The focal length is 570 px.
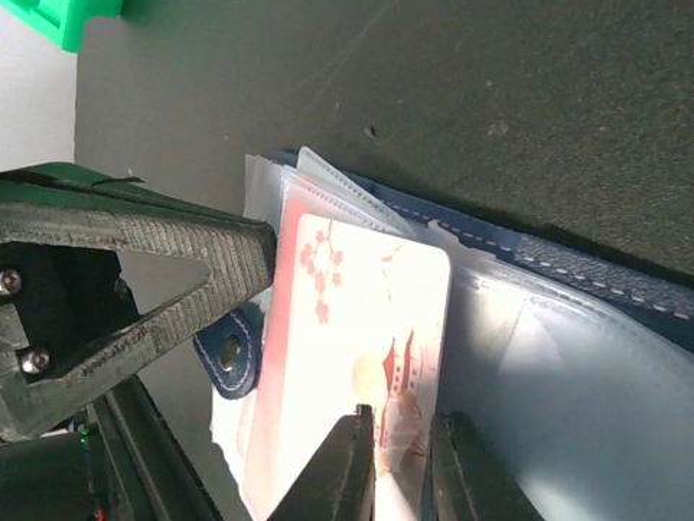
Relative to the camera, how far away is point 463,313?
9.6 centimetres

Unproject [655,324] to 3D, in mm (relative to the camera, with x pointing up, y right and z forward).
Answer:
(-8, 40, 70)

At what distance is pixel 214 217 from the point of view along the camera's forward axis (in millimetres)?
146

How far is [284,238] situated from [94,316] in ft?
0.222

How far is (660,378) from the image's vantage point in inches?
2.70

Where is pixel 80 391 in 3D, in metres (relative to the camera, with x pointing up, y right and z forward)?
(-0.033, -0.067, 0.147)

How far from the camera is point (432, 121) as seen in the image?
0.109 m

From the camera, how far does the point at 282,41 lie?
165 mm

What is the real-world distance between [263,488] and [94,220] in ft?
0.262

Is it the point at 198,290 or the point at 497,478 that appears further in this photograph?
the point at 198,290

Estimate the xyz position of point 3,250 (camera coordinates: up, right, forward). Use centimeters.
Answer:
(0.3, -8.2, 14.0)

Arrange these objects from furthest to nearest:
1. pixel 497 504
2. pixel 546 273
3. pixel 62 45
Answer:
pixel 62 45 > pixel 546 273 > pixel 497 504

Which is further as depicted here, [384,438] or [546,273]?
[384,438]

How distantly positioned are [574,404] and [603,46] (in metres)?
0.051

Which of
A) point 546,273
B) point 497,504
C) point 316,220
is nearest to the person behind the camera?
point 497,504

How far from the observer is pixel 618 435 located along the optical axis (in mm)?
74

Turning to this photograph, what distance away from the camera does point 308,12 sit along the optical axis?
0.496ft

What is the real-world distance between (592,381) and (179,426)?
0.221 meters

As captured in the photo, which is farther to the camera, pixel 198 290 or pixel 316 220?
pixel 198 290

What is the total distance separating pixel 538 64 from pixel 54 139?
61.2 centimetres

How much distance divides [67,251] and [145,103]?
168mm

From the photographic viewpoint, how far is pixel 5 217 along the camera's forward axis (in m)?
0.135

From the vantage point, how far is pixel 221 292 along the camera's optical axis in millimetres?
146
